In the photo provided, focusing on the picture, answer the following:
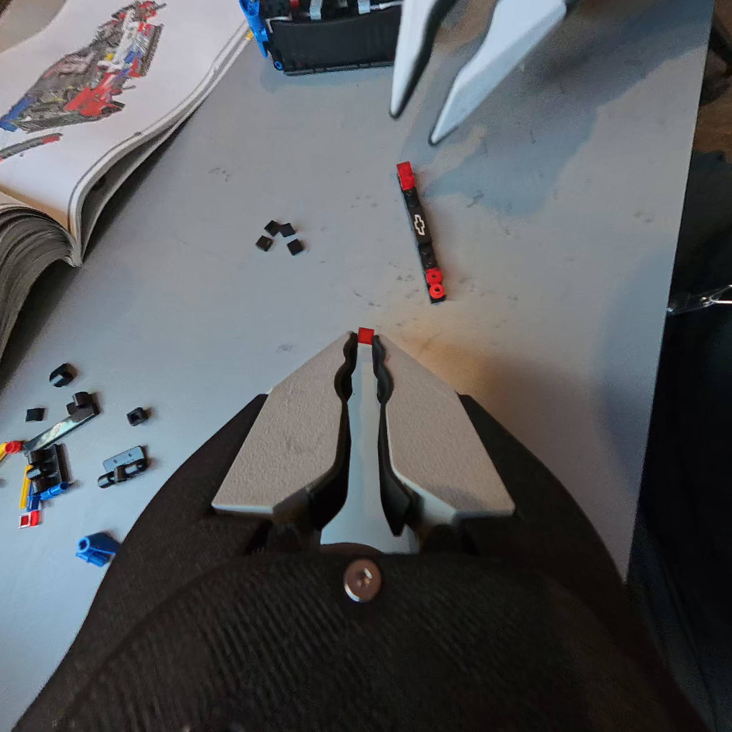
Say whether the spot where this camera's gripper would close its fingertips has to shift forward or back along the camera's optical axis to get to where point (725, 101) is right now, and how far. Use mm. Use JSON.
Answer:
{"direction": "forward", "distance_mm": 734}

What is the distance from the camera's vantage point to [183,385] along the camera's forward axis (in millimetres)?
181

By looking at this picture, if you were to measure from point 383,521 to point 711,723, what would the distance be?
27.4 cm

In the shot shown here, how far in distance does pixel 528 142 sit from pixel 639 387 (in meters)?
0.153

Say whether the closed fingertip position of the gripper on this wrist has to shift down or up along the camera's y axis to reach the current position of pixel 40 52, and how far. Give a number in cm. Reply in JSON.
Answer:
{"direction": "up", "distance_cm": 24.8}

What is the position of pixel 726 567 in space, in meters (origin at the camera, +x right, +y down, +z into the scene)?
(0.183, 0.102, 0.156)

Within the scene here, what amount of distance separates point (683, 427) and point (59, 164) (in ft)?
1.329

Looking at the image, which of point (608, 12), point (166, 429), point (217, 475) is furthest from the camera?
point (608, 12)

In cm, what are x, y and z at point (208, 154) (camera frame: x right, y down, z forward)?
(-11.2, -15.0, 21.9)

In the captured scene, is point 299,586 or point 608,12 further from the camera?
point 608,12

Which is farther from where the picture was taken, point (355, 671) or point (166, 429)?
point (166, 429)

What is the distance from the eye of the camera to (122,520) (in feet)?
0.549

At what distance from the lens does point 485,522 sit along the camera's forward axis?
0.062 metres

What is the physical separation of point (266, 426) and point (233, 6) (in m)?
0.356

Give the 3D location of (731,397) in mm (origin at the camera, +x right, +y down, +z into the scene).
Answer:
(171, 15, 144)

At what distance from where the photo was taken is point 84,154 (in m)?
0.202

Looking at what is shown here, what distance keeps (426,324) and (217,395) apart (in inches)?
4.93

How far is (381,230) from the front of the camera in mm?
186

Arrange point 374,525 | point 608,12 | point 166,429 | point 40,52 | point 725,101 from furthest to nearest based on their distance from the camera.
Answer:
point 725,101 → point 40,52 → point 608,12 → point 166,429 → point 374,525

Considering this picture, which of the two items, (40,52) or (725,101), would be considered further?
(725,101)

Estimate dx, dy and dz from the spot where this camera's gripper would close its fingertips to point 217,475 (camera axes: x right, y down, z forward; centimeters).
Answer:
(-3.4, 4.0, -8.1)

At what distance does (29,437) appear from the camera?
187 millimetres

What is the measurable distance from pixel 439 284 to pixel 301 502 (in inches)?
5.40

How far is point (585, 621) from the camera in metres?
0.047

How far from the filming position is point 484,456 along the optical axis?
0.248 ft

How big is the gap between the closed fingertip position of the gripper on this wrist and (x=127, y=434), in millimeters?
151

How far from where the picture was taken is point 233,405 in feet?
0.571
